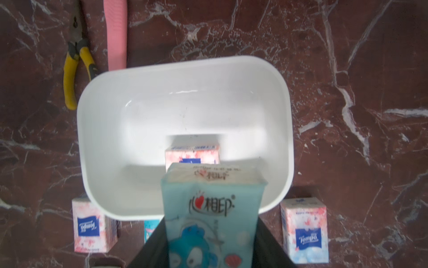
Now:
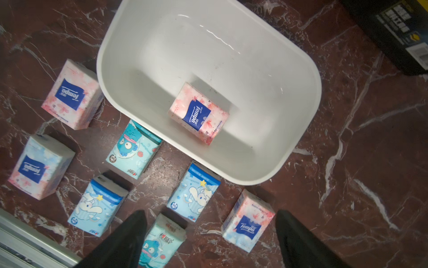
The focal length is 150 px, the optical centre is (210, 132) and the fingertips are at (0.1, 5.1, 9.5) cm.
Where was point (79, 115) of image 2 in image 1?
[104, 237]
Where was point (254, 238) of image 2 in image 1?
[322, 244]
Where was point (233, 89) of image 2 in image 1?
[209, 122]
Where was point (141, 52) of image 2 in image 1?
[119, 150]
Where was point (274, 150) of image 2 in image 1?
[278, 148]
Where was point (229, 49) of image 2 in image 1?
[184, 94]
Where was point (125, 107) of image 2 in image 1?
[128, 213]
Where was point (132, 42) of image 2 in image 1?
[107, 152]
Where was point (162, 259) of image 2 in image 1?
out of view
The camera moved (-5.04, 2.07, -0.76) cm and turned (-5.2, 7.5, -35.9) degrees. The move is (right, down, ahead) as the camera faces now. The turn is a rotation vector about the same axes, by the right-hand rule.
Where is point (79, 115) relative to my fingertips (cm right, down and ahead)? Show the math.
In image 1: (104, 237)
Lens distortion: small, but non-square pixels can throw off triangulation
Estimated depth ≈ 21.0 cm
Right of the camera ≈ -18.3 cm
Down from the camera ≈ -2.2 cm
Offset = (right, down, depth) - fingertips = (-18.3, -2.2, 21.0) - (0.1, 5.1, 9.5) = (-18.4, -7.3, 11.5) cm
Is that point where the fingertips would close? no
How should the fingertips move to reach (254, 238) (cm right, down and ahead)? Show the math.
In image 1: (322, 244)
Lens distortion: small, but non-square pixels can throw off triangulation
Estimated depth ≈ 23.6 cm
Right of the camera ≈ 6.9 cm
Down from the camera ≈ 15.5 cm
Offset = (right, down, depth) - fingertips = (6.9, 15.5, 23.6) - (0.1, 5.1, 9.5) = (6.8, 10.4, 14.1) cm
Is that point where the fingertips would close? no
